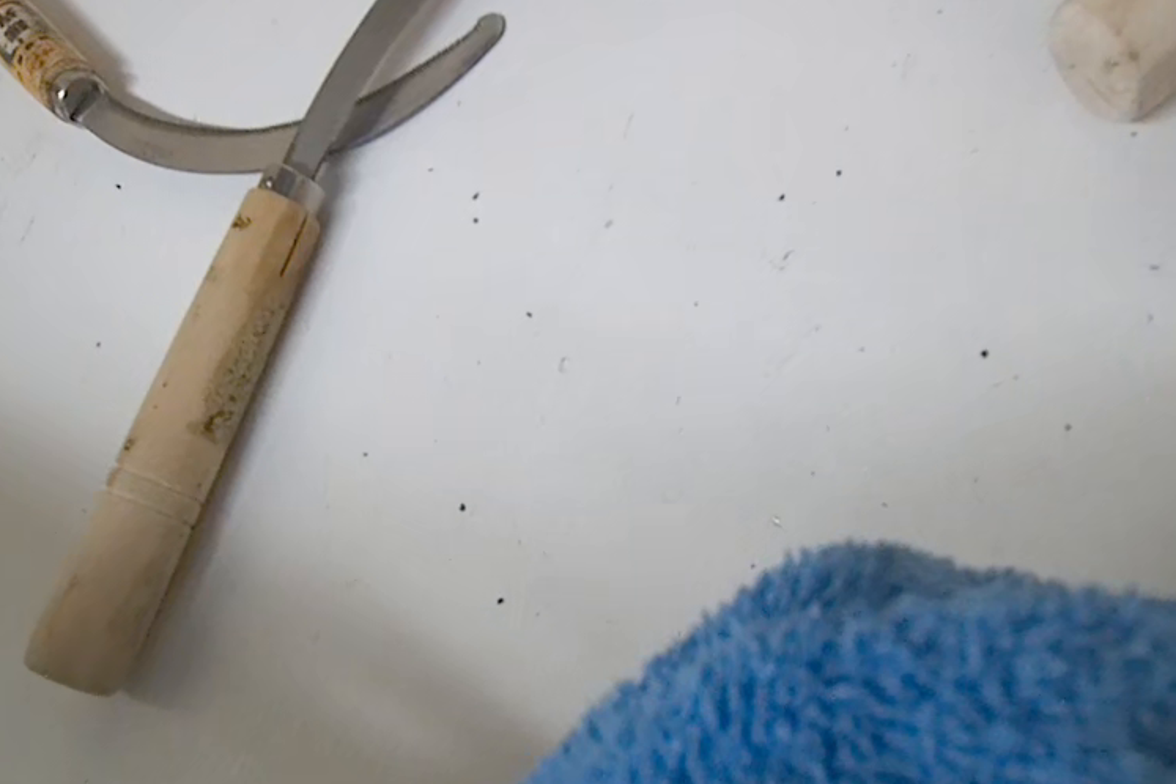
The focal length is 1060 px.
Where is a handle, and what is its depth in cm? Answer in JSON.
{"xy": [148, 512], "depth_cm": 26.4}
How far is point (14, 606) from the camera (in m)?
0.303
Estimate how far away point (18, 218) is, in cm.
37.2
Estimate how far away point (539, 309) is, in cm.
24.9
